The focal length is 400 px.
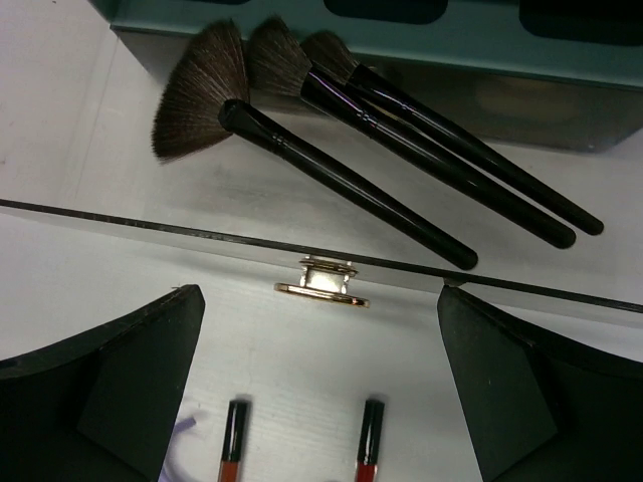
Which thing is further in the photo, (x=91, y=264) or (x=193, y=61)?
(x=91, y=264)

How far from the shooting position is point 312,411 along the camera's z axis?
0.272m

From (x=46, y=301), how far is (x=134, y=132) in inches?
5.90

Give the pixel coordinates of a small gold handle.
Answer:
(322, 282)

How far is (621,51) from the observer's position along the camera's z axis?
20.2 cm

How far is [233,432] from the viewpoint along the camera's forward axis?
266 mm

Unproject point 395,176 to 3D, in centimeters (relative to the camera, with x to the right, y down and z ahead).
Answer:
(5.7, -4.7, 29.3)

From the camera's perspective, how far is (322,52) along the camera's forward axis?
20.5cm

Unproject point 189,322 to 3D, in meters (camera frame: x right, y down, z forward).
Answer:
(-0.044, 0.029, 0.136)

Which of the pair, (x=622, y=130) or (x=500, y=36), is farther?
(x=622, y=130)

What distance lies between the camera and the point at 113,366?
0.088m

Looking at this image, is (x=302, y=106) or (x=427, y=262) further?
(x=302, y=106)

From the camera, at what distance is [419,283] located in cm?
27.7

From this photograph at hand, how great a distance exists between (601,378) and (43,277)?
358 millimetres

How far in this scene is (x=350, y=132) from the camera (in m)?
0.302

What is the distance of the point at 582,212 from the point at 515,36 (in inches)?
3.94

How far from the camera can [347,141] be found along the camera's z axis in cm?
30.1

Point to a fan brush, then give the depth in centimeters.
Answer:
(201, 95), 20.9 centimeters

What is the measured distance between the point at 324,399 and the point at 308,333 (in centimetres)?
4.5
